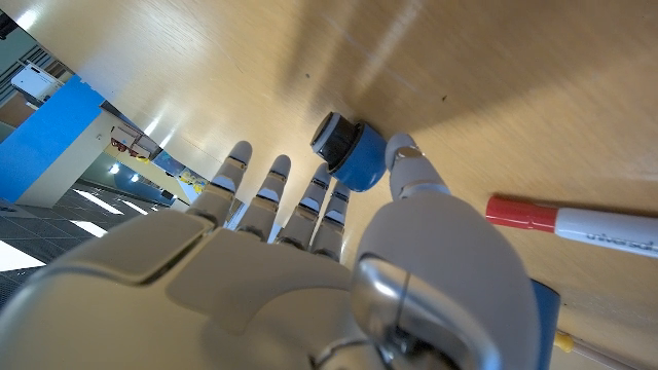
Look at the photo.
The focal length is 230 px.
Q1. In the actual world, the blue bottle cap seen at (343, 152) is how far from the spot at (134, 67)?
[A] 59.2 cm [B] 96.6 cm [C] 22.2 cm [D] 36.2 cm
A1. D

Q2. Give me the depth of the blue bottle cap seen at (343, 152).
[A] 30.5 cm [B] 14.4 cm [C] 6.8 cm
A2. B

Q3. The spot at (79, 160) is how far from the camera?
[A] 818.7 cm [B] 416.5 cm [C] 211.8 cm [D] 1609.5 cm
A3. B

